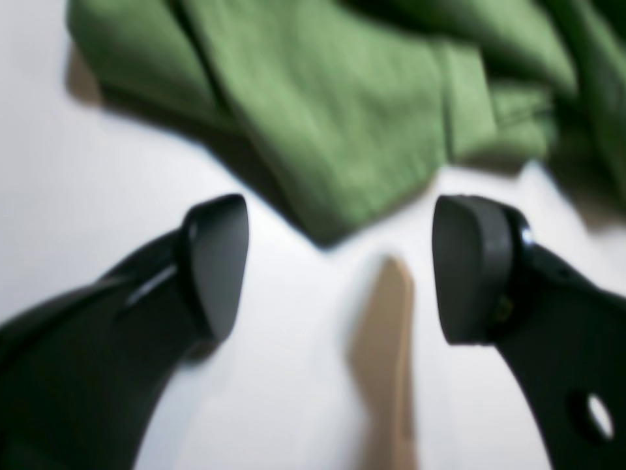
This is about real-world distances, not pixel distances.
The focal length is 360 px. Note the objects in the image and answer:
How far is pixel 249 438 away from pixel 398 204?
0.095 metres

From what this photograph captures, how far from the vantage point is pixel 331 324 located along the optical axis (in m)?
0.122

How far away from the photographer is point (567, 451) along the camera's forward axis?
0.205 feet

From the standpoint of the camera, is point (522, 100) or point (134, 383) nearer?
point (134, 383)

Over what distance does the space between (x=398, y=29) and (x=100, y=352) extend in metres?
0.132

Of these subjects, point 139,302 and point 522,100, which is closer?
point 139,302

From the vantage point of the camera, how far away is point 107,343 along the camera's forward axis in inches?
2.59

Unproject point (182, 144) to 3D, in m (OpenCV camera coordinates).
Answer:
(-0.044, -0.031, 0.126)

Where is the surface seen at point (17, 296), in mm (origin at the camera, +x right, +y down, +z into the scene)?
(-82, 17, 106)

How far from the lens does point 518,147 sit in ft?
0.449

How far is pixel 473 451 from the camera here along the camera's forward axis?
0.121m

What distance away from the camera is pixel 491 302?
2.90 inches

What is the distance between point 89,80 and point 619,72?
189 mm

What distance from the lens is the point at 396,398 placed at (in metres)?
0.120

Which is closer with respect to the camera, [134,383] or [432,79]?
[134,383]

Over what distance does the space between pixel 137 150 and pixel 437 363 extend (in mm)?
128

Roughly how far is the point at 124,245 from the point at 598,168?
8.22 inches

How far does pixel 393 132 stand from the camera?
12.0cm

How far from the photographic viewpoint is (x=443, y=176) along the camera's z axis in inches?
5.69

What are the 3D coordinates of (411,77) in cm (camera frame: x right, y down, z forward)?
(3.4, -5.4, 12.0)
